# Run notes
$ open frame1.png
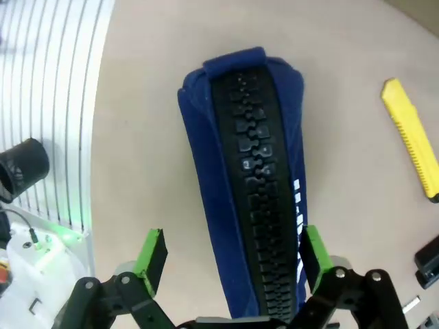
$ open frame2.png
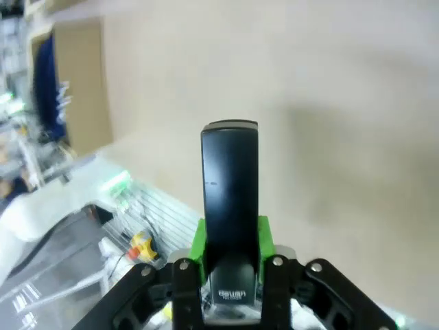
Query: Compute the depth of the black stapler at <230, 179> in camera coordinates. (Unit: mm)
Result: 116 millimeters
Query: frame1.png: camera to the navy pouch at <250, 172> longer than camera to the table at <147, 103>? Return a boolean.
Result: false
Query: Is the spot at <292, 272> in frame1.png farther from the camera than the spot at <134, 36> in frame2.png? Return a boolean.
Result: false
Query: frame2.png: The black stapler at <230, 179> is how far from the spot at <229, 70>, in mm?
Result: 159 millimeters
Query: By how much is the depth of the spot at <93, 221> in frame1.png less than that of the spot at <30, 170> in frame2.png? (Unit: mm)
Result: 1780 millimeters
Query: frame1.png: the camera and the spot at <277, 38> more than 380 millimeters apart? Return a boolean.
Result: false
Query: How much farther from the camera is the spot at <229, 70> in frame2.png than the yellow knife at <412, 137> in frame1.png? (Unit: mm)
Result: 71 millimeters
